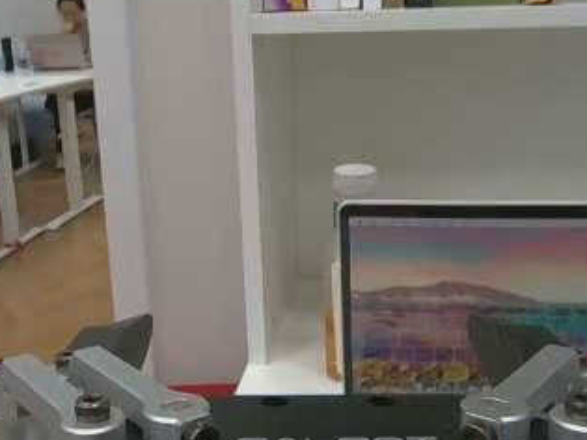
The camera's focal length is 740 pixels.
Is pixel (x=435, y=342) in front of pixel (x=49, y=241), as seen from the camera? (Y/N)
Y.

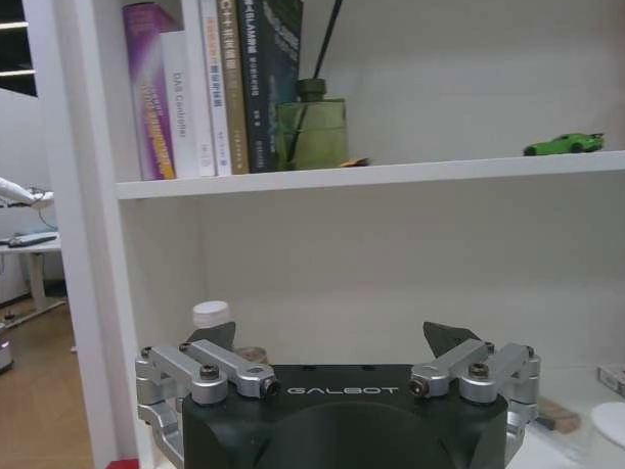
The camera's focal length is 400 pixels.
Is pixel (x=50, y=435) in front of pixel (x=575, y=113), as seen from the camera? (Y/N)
N.

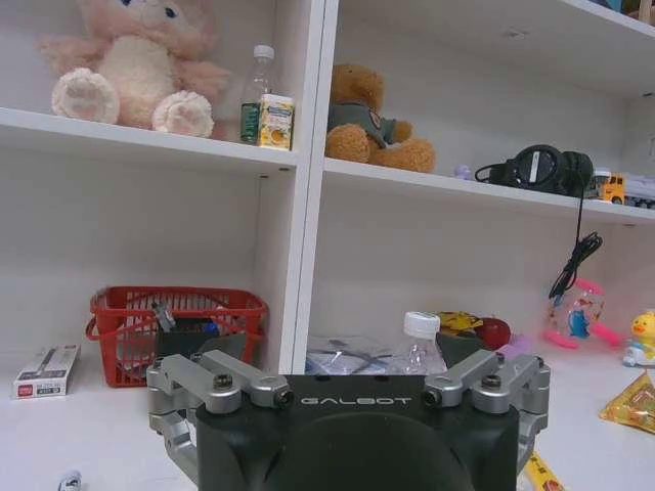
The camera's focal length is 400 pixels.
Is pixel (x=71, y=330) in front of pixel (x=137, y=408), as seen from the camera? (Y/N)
N.

